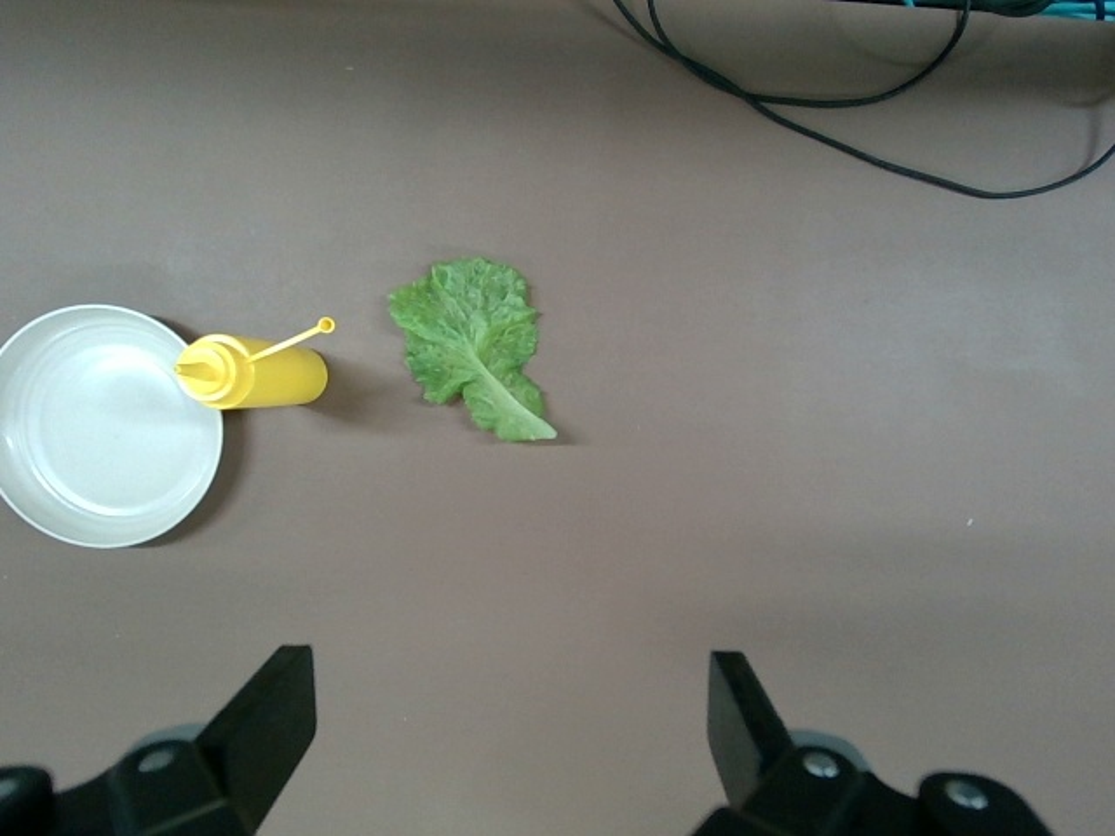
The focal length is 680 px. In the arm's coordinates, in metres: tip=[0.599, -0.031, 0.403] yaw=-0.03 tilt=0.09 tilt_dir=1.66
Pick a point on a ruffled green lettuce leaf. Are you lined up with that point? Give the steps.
Ruffled green lettuce leaf: pixel (469, 338)
Going straight down, the gripper lands at: (550, 480)
Error right in the image ≈ -0.063 m
Error up in the image ≈ 0.117 m
Image right, in the arm's axes = (cos(yaw), sin(yaw)) = (cos(-0.03), sin(-0.03)) = (1.000, -0.030)
Image up, in the arm's axes = (-sin(yaw), cos(yaw)) = (0.030, 1.000)
Move = error right · image right + error up · image up = -0.063 · (1.000, -0.030) + 0.117 · (0.030, 1.000) = (-0.059, 0.119) m
Goal = tip + move = (0.599, -0.031) + (-0.059, 0.119) = (0.540, 0.088) m
Length of the move = √((-0.059)² + 0.119²) = 0.133 m
Lined up (within 0.02 m)? 0.133 ≥ 0.02, so no
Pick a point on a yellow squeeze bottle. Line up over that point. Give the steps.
Yellow squeeze bottle: pixel (262, 370)
Going straight down, the gripper lands at: (550, 480)
Error right in the image ≈ -0.184 m
Error up in the image ≈ 0.089 m
Image right, in the arm's axes = (cos(yaw), sin(yaw)) = (cos(-0.03), sin(-0.03)) = (1.000, -0.030)
Image up, in the arm's axes = (-sin(yaw), cos(yaw)) = (0.030, 1.000)
Move = error right · image right + error up · image up = -0.184 · (1.000, -0.030) + 0.089 · (0.030, 1.000) = (-0.181, 0.095) m
Goal = tip + move = (0.599, -0.031) + (-0.181, 0.095) = (0.418, 0.064) m
Length of the move = √((-0.181)² + 0.095²) = 0.204 m
Lined up to begin with (within 0.02 m)? 0.204 ≥ 0.02, so no
